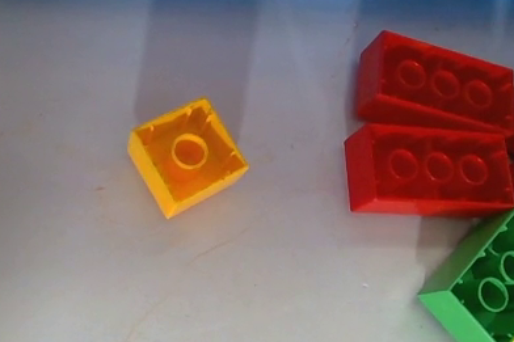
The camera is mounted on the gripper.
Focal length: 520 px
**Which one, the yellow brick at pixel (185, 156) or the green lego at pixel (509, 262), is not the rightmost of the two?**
the yellow brick

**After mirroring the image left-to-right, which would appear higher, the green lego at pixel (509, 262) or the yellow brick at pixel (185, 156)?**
the yellow brick

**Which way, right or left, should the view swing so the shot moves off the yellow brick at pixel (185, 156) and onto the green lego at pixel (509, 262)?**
right

